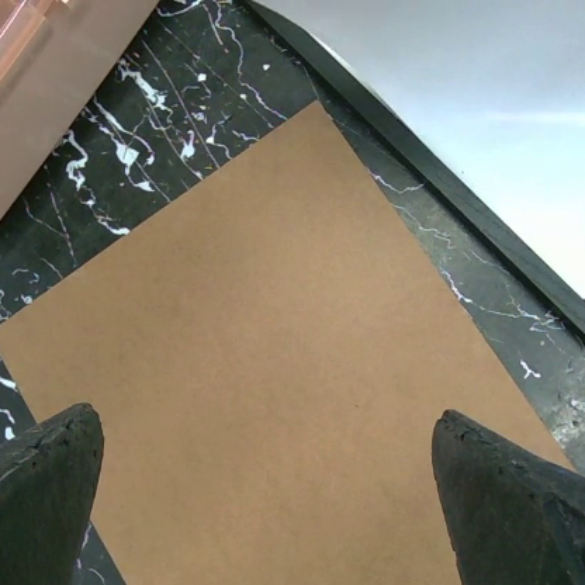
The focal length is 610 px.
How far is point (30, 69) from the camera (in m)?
0.379
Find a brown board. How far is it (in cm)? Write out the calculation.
Position in the image: (262, 338)
Endpoints: (123, 577), (477, 331)
Apparent size = sqrt((477 - 123)^2 + (577 - 331)^2) = 431 px
Actual size: about 30.1 cm
Distance = focal length * actual size / apparent size = 610 * 30.1 / 431 = 42.6 cm
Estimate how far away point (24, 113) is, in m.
0.403
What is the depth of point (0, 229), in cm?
47.1
